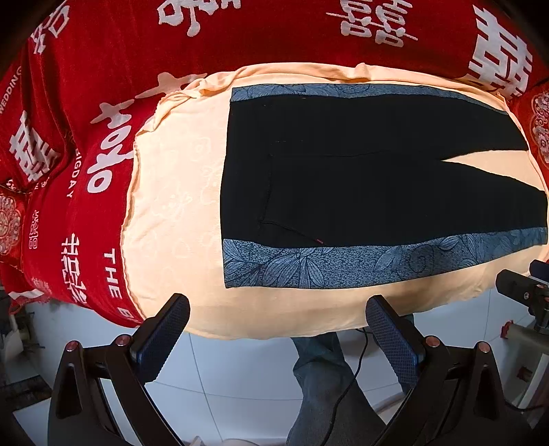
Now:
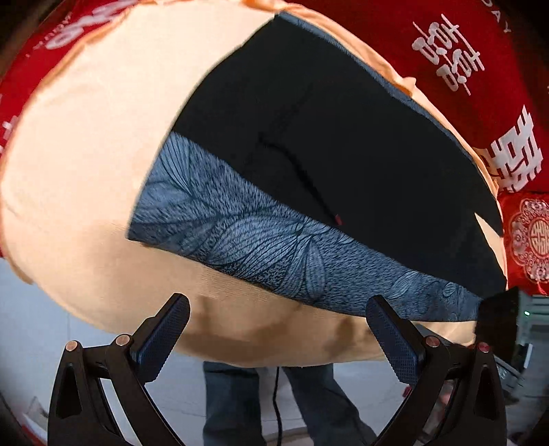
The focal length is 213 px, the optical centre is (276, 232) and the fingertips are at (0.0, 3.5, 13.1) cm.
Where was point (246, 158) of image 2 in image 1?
[257, 232]
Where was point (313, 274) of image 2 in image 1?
[314, 275]
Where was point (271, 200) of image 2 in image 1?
[279, 249]
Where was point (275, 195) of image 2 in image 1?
[279, 246]
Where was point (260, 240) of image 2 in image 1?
[282, 268]
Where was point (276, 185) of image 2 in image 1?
[277, 238]
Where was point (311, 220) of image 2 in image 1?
[303, 249]
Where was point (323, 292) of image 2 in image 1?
[324, 281]
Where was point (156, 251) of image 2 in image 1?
[241, 288]
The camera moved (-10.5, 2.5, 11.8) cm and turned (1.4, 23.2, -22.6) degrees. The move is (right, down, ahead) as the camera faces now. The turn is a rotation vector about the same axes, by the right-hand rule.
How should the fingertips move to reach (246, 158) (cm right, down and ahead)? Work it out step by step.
Same point in image 1: (257, 232)
Lens distortion: small
With the camera's turn undone = (257, 232) rotated by (-1.4, -23.2, 22.6) degrees = (165, 211)
Parallax in x = 165 - 246 = -81 px
Pixels from centre = 165 - 276 = -111 px
Depth = (focal length * move right - pixels from centre * move ahead) / parallax = (213 * (-10.5) - (-111) * 11.8) / (-81) = (-2236.5 - (-1309.8)) / (-81) = -926.7 / (-81) = 11.4 cm
Right of the camera ~ -1.7 cm
Down from the camera ~ -4.2 cm
Offset = (right, down, depth) - fingertips = (-1.7, -4.2, 11.4) - (0.0, 3.5, 13.1) = (-1.7, -7.7, -1.7) cm
Between the fingers? no
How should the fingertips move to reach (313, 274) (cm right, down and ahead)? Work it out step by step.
Same point in image 1: (314, 275)
Lens distortion: small
With the camera's turn undone = (314, 275) rotated by (-1.4, -23.2, 22.6) degrees = (207, 276)
Parallax in x = 207 - 313 = -106 px
Pixels from centre = 207 - 276 = -69 px
Depth = (focal length * move right - pixels from centre * move ahead) / parallax = (213 * (-10.5) - (-69) * 11.8) / (-106) = (-2236.5 - (-814.2)) / (-106) = -1422.3 / (-106) = 13.4 cm
Right of the camera = (x - centre x) * depth / focal length = (313 - 276) * 13.4 / 213 = 2.3 cm
Down from the camera = (y - centre y) * depth / focal length = (274 - 232) * 13.4 / 213 = 2.6 cm
Offset = (right, down, depth) - fingertips = (2.3, 2.6, 13.4) - (0.0, 3.5, 13.1) = (2.3, -0.9, 0.3) cm
Between the fingers? maybe
